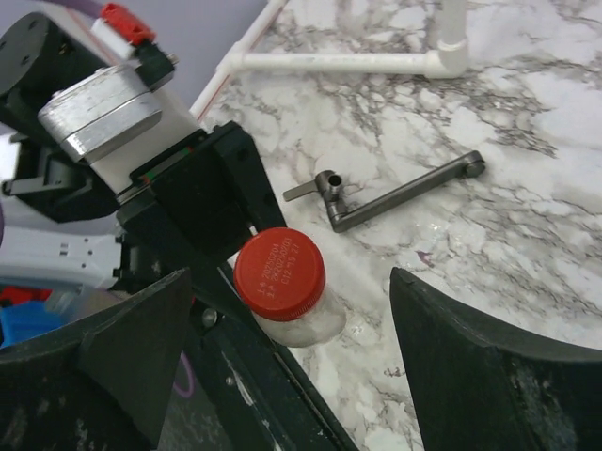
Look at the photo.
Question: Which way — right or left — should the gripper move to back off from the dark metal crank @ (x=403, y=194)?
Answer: left

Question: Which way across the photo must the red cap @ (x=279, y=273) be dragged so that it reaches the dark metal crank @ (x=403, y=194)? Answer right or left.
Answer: right

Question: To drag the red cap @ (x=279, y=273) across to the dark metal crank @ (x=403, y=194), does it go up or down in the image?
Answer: up

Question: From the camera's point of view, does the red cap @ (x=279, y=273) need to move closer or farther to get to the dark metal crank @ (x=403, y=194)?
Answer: farther

